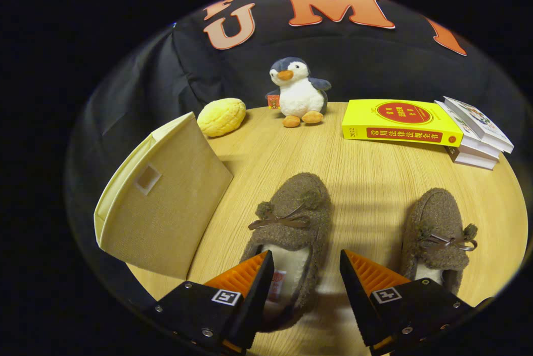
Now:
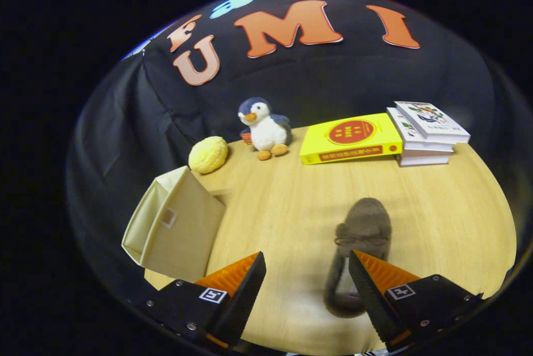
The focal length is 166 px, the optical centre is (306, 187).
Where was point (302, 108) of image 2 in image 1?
[341, 83]
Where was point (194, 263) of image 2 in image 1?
[175, 249]
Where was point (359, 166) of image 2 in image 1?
[411, 151]
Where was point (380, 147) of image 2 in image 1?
[439, 135]
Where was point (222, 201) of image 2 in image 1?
[230, 169]
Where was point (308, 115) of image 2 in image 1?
[345, 93]
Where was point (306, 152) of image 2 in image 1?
[350, 123]
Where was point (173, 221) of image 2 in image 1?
[153, 185]
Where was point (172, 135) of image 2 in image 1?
[185, 98]
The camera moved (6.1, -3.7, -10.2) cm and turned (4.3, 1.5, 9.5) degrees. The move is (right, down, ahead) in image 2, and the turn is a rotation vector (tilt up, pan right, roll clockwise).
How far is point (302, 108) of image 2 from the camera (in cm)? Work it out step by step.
Match in image 1: (341, 83)
Lens distortion: too large to triangulate
Estimated depth ≈ 62.0 cm
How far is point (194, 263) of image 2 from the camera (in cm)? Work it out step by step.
Match in image 1: (175, 249)
Lens distortion: too large to triangulate
Estimated depth ≈ 26.5 cm
